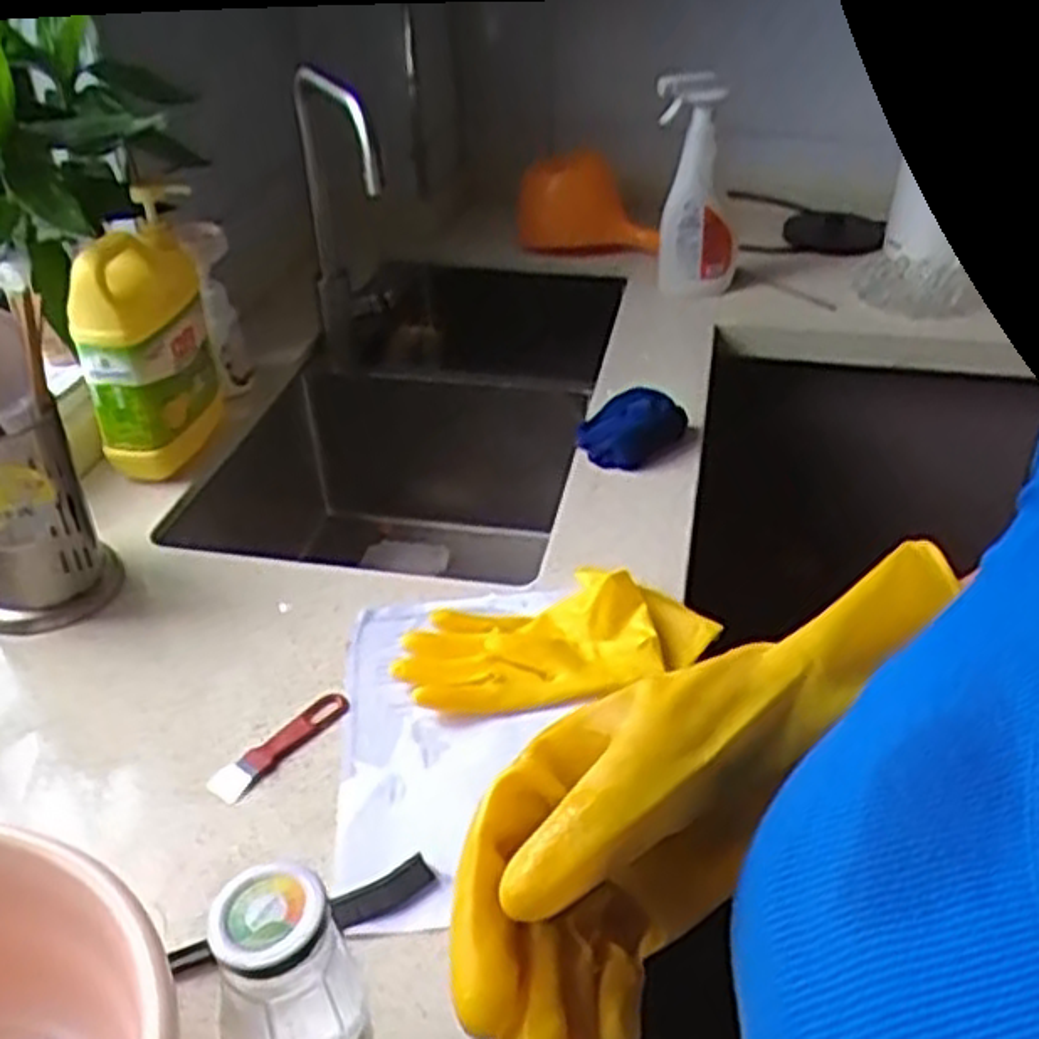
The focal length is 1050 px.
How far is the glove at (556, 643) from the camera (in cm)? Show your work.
Endpoints: (414, 701), (712, 620)
Physical size ≈ 23.5 cm
Size in pixels = √((712 − 414)² + (701 − 620)²) = 309 px
Depth = focal length × physical size ÷ size in pixels = 1050 × 23.5 ÷ 309 = 79.9 cm
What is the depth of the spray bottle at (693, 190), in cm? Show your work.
Endpoints: (696, 71), (699, 295)
Physical size ≈ 27.7 cm
Size in pixels = √((699 − 696)² + (295 − 71)²) = 224 px
Depth = focal length × physical size ÷ size in pixels = 1050 × 27.7 ÷ 224 = 129.8 cm
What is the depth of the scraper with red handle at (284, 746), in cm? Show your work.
Endpoints: (216, 797), (343, 694)
Physical size ≈ 11.3 cm
Size in pixels = √((343 − 216)² + (797 − 694)²) = 164 px
Depth = focal length × physical size ÷ size in pixels = 1050 × 11.3 ÷ 164 = 72.3 cm
